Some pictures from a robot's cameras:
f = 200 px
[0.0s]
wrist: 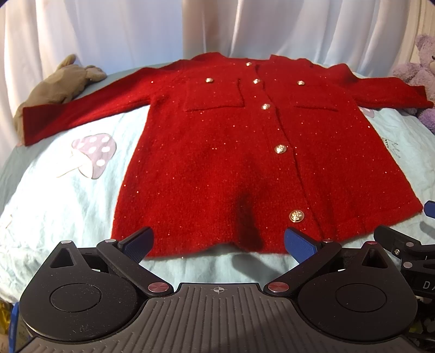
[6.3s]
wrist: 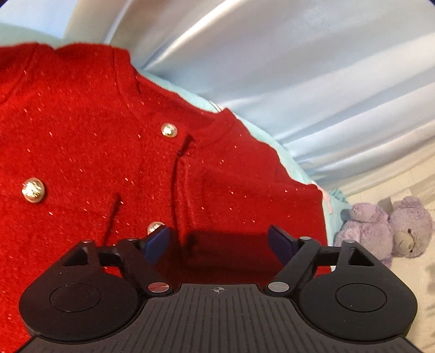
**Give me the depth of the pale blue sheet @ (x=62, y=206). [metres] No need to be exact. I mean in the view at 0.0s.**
0.24

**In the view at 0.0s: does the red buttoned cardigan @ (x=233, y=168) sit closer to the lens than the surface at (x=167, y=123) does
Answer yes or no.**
yes

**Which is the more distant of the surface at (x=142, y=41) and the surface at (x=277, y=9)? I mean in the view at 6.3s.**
surface at (x=142, y=41)

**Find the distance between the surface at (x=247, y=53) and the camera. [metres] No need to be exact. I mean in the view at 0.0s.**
0.56

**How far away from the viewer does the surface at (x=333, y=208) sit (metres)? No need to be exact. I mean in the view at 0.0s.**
0.21

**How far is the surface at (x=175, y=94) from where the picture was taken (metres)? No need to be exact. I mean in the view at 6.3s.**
0.21

